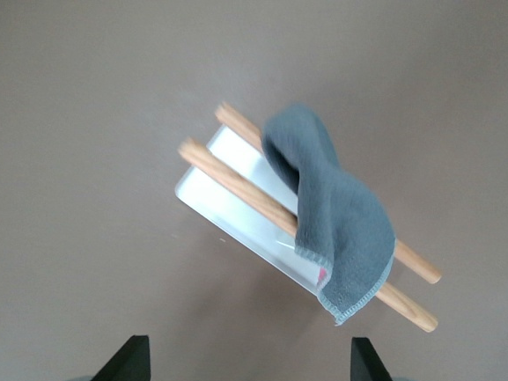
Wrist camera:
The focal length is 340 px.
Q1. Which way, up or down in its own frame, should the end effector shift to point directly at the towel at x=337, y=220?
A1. up

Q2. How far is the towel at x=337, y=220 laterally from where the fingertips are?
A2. right by 4.9 cm

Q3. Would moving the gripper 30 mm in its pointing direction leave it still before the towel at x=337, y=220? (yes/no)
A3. yes

